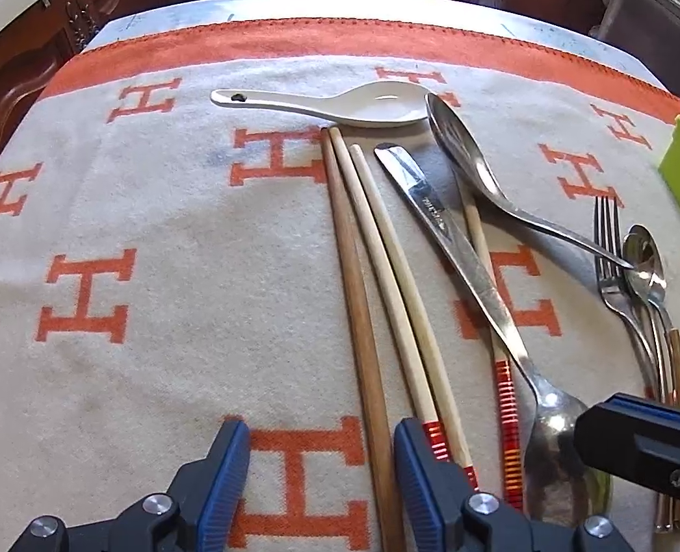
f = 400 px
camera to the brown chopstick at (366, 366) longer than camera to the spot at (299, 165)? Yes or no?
no
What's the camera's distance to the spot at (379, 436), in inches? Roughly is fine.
approximately 5 in
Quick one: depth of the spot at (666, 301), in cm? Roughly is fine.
approximately 16 cm
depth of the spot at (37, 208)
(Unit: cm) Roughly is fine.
approximately 17 cm
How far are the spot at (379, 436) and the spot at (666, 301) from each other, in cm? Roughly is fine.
approximately 17 cm
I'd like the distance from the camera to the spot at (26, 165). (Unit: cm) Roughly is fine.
approximately 19 cm
